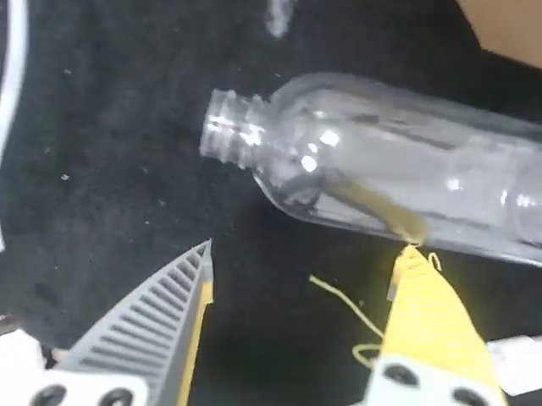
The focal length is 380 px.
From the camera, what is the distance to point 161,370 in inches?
3.17

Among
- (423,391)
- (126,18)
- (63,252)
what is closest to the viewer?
(423,391)

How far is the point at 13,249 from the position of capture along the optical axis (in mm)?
156

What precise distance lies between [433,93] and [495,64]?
0.070 feet

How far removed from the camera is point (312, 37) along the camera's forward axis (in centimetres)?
12.2

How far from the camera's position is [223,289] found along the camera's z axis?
0.167 metres

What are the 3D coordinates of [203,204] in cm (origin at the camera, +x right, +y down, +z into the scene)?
(-2.2, 0.3, 14.8)

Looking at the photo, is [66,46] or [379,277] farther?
[379,277]

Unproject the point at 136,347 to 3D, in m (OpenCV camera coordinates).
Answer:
(-0.027, 0.033, 0.085)

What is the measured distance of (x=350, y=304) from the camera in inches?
6.77

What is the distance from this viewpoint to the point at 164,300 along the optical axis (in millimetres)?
100

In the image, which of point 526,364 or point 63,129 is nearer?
point 63,129

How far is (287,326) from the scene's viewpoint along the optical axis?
0.178 metres

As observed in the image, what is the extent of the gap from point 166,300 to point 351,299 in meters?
0.098

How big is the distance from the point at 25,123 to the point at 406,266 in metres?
0.133

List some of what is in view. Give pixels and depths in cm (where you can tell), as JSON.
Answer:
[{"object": "black table", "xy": [102, 169], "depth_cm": 14.0}, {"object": "cardboard box", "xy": [512, 25]}]

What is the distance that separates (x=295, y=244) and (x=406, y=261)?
0.050m

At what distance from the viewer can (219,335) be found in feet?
0.588
